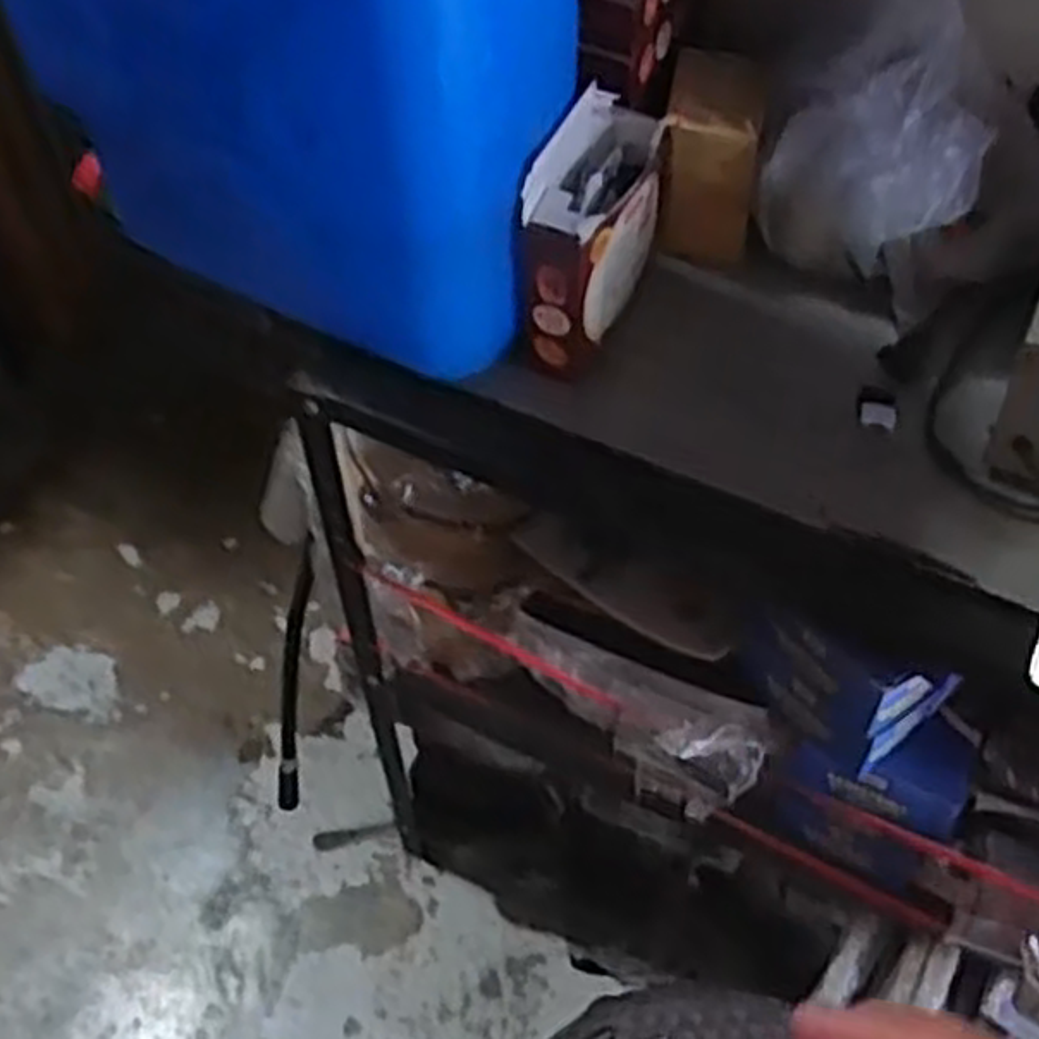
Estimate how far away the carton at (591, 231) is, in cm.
78.7
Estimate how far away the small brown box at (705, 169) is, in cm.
85.1
